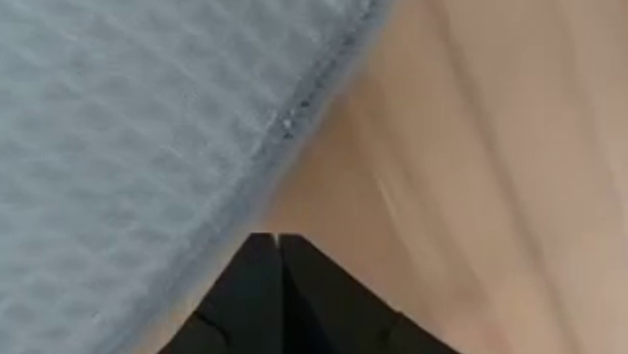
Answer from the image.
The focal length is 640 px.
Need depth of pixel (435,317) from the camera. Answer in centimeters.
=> 14.7 cm
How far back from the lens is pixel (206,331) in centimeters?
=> 7.0 cm
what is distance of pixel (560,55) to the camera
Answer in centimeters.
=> 13.3 cm
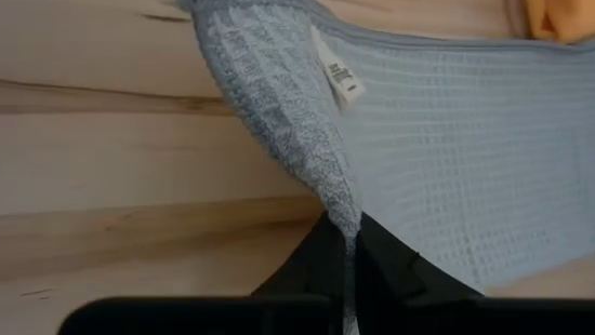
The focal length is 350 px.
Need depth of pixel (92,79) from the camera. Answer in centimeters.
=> 16.8 cm
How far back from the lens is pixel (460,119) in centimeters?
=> 23.6 cm
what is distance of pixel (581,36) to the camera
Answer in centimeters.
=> 26.0 cm
